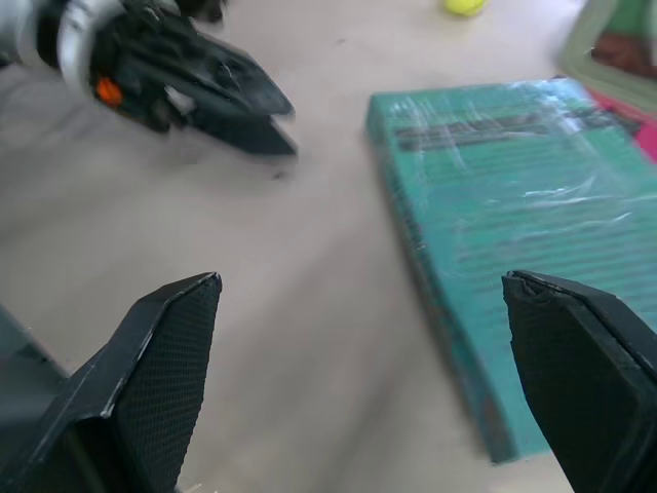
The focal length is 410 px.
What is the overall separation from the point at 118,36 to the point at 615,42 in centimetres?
46.2

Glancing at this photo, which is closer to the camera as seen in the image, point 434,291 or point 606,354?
point 606,354

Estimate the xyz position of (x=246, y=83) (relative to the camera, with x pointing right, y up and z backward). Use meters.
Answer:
(-0.048, 0.101, -0.250)

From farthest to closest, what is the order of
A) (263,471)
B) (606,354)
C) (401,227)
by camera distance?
(401,227)
(263,471)
(606,354)

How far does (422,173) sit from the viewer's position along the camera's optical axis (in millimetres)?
256

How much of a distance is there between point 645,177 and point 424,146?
146 millimetres

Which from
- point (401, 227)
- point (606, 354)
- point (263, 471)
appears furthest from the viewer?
point (401, 227)

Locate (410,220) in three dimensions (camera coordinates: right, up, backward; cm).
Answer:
(5.2, 1.6, -24.2)

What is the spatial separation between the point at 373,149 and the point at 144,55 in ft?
0.568

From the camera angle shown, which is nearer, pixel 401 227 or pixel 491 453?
pixel 491 453

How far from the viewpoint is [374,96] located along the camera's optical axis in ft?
0.958

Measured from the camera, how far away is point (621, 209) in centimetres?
23.9

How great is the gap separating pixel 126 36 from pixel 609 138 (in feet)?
1.073

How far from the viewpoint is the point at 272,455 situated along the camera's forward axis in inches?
7.32

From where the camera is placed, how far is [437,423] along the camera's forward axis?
20.4 cm

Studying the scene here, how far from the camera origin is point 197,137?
296mm

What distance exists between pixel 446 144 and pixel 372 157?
0.066m

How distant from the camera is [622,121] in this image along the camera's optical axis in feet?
1.137

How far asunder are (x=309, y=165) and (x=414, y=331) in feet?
0.467

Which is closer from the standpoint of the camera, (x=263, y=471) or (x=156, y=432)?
(x=156, y=432)

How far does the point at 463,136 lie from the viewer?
273 millimetres

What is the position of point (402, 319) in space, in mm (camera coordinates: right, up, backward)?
(46, -43, -236)

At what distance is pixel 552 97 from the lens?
31.1 cm
